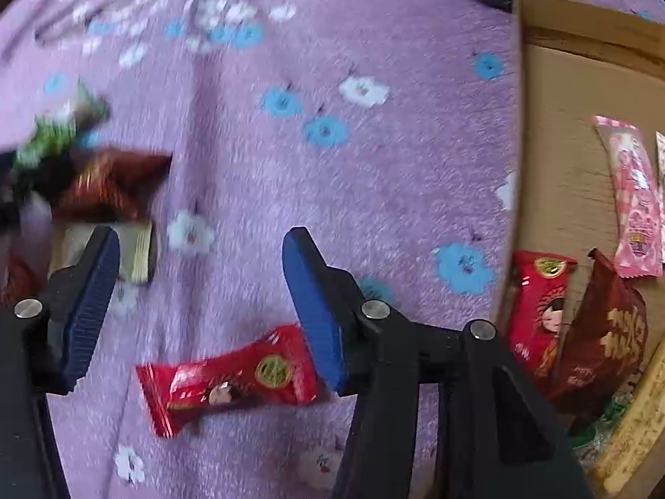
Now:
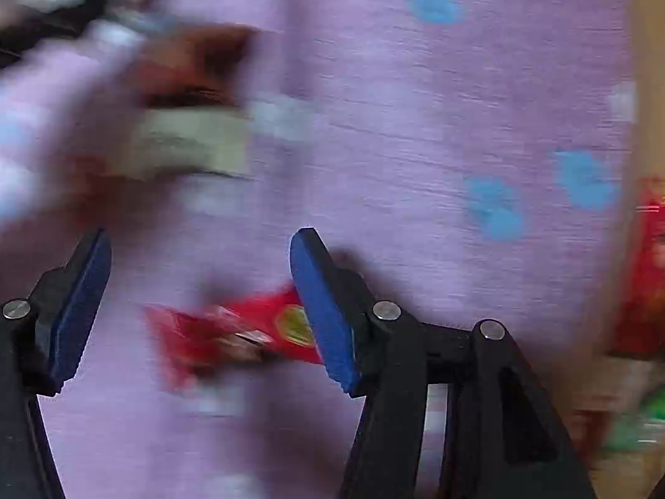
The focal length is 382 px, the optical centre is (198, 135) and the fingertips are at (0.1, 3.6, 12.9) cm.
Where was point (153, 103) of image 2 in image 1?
[77, 216]
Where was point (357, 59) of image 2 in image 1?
[250, 182]
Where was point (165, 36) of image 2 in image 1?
[88, 152]
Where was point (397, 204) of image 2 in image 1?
[282, 304]
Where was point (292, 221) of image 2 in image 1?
[194, 320]
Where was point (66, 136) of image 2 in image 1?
[0, 242]
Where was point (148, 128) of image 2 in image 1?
[72, 238]
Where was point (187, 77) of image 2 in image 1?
[105, 197]
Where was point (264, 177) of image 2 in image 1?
[170, 284]
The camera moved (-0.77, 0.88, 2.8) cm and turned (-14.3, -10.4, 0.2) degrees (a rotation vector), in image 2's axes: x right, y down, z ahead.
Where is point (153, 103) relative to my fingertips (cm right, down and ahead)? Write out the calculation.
Match in image 1: (77, 216)
Lens distortion: too large to triangulate
Depth by eye ≈ 17.8 cm
Right of the camera = (x - centre x) * depth / focal length = (153 - 198) * 17.8 / 382 = -2.1 cm
Down from the camera = (y - centre y) * depth / focal length = (103 - 135) * 17.8 / 382 = -1.5 cm
From the fingertips = (right, down, depth) - fingertips = (-2.1, -1.5, 17.8) - (0.1, 3.6, 12.9) = (-2.2, -5.1, 4.9) cm
Between the fingers? no
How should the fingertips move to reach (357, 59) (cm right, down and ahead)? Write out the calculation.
Match in image 1: (250, 182)
Lens distortion: too large to triangulate
Depth by eye ≈ 14.8 cm
Right of the camera ≈ 6.7 cm
Down from the camera ≈ -3.2 cm
From the fingertips = (right, down, depth) - fingertips = (6.7, -3.2, 14.8) - (0.1, 3.6, 12.9) = (6.6, -6.8, 1.9) cm
Between the fingers? no
